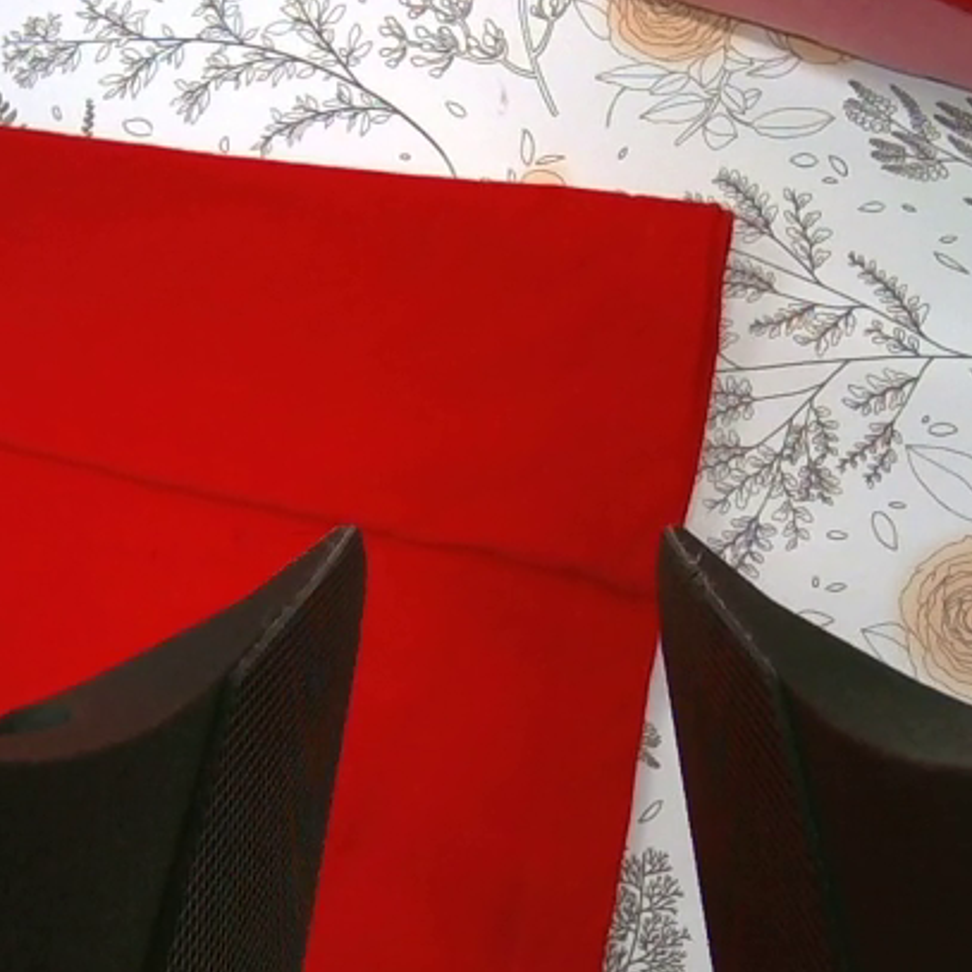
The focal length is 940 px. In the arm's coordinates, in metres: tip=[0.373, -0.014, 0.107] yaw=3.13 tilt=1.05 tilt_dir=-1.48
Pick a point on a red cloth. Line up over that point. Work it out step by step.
Red cloth: at (72, 380)
Going straight down, the gripper lands at: (578, 563)
Error right in the picture ≈ -0.148 m
Error up in the picture ≈ 0.054 m
Picture right, in the arm's axes = (cos(yaw), sin(yaw)) = (cos(3.13), sin(3.13)) = (-1.000, 0.012)
Picture up, in the arm's axes = (-sin(yaw), cos(yaw)) = (-0.012, -1.000)
Move = error right × picture right + error up × picture up = -0.148 × (-1.000, 0.012) + 0.054 × (-0.012, -1.000) = (0.147, -0.056) m
Goal = tip + move = (0.373, -0.014) + (0.147, -0.056) = (0.520, -0.070) m
Length of the move = √(0.147² + (-0.056)²) = 0.157 m
Lined up before the move (within 0.02 m)? 0.157 ≥ 0.02, so no
